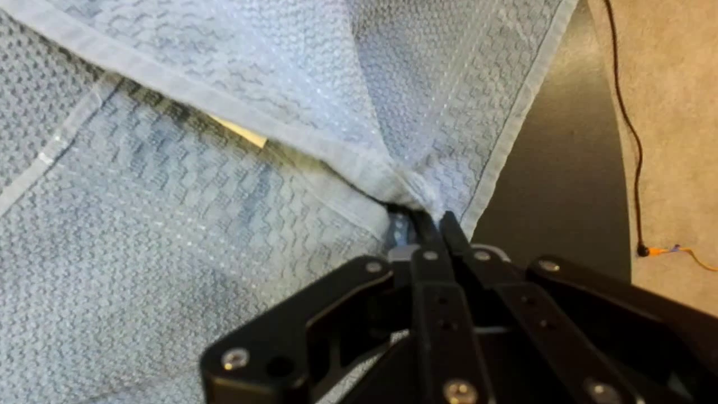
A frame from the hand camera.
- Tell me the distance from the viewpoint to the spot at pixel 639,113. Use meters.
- I'd estimate 1.427 m.
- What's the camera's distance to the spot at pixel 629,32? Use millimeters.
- Depth: 1370 mm.
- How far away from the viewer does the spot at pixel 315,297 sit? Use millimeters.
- Somewhere near 106 mm.
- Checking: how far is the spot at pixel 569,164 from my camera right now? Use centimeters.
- Roughly 28.9 cm.
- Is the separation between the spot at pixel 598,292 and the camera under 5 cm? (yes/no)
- no
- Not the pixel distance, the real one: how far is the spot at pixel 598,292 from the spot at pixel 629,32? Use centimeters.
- roughly 162.1 cm
